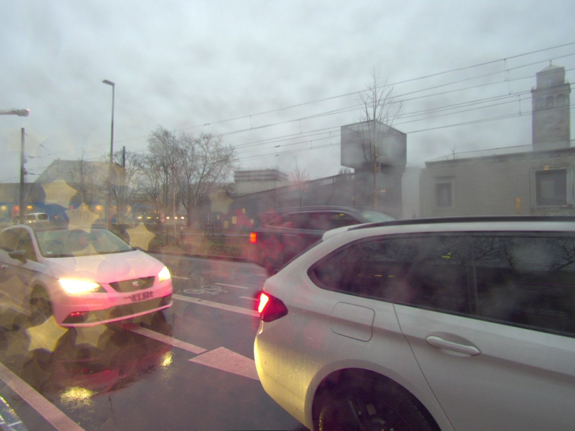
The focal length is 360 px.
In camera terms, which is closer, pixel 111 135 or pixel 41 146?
pixel 111 135

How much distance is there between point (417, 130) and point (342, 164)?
4408 cm

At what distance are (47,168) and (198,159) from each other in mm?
36604

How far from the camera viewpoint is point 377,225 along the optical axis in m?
2.20

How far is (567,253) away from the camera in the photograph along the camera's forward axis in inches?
65.1

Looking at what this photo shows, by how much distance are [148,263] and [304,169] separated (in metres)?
21.3

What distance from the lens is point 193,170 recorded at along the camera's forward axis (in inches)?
2842

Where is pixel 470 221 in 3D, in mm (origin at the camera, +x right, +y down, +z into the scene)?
(930, 29, 1881)

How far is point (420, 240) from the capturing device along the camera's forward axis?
209 cm

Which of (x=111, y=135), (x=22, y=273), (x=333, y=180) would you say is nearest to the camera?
(x=22, y=273)

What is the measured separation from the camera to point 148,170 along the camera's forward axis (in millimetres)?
63907

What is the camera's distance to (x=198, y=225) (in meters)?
64.8

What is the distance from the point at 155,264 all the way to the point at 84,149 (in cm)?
2181

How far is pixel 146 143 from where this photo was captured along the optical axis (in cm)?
7494

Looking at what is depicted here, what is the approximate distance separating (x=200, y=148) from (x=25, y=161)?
45.7m

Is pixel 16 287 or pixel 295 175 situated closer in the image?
pixel 16 287

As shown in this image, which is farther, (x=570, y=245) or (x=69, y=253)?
(x=69, y=253)

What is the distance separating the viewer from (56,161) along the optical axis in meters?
35.0

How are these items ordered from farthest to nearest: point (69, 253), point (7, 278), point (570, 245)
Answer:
point (69, 253)
point (7, 278)
point (570, 245)

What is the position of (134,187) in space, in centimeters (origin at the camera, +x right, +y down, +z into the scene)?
(-3193, -562, 7316)

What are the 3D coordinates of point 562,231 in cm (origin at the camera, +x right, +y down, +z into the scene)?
(120, 7, 163)

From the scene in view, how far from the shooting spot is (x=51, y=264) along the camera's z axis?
464cm

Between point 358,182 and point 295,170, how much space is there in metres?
20.0
